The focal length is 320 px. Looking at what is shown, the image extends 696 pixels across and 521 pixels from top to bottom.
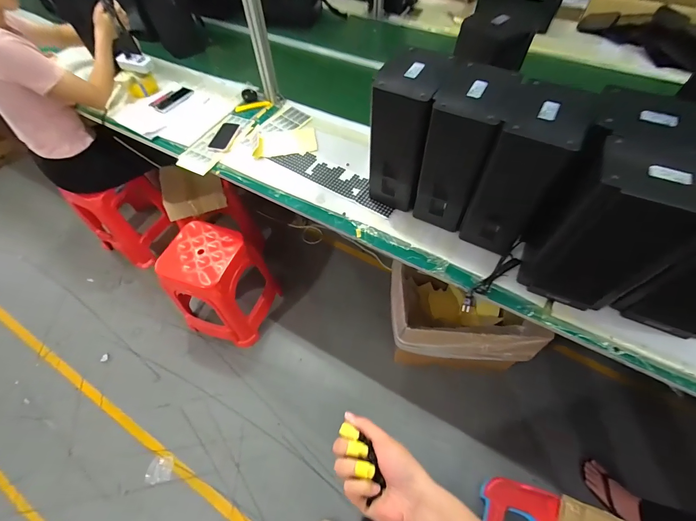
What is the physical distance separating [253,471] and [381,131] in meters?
1.294

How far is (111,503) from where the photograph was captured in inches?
48.08

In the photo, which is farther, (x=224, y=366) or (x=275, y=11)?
(x=275, y=11)

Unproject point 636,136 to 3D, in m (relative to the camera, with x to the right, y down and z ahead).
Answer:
(0.525, -0.226, 0.591)

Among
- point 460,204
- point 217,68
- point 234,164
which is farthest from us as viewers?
point 217,68

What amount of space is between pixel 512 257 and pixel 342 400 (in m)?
0.970

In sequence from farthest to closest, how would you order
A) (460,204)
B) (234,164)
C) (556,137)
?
(234,164), (460,204), (556,137)

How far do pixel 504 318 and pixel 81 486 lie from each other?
5.908 feet

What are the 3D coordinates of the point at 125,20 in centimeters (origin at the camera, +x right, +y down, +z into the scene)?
(-83.4, -90.0, 121.7)

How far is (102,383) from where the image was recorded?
1.460 m

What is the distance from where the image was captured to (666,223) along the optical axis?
20.41 inches

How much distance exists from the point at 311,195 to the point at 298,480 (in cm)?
106.1

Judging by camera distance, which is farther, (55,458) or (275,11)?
(275,11)

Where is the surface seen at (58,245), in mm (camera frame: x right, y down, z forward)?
(-1639, -86, 1838)

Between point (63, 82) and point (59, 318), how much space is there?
113.7cm

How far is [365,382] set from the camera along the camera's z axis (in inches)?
56.88

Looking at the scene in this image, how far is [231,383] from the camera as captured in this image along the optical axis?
141.7cm

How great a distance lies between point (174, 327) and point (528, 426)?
1.647m

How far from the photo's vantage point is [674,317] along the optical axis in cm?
70.7

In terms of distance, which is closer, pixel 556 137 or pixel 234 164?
pixel 556 137

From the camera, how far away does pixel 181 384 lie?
4.692 ft

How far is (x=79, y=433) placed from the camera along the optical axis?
1.332 m

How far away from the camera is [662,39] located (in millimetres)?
1342
